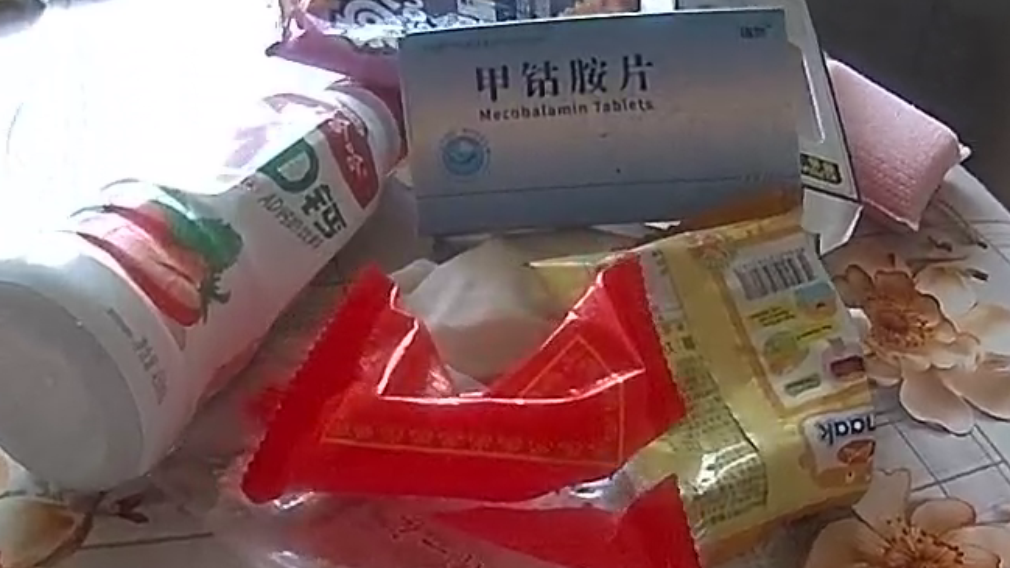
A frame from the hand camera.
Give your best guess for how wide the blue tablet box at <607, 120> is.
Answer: Approx. 70 millimeters
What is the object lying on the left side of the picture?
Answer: A white plastic bottle
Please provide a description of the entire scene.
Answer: Several packaged goods are crowded together on a surface with a floral pattern, including a white bottle lying on its side, a blue box labelled Mecobalamin Tablets, and red and yellow wrappers. A pink item and other packaging are visible behind them. Bright light washes out the upper left of the view.
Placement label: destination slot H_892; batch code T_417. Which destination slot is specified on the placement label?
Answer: The specified destination slot is H_892.
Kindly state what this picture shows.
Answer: The picture shows a collection of food packaging, a bottle and a medicine box on a flower-patterned surface.
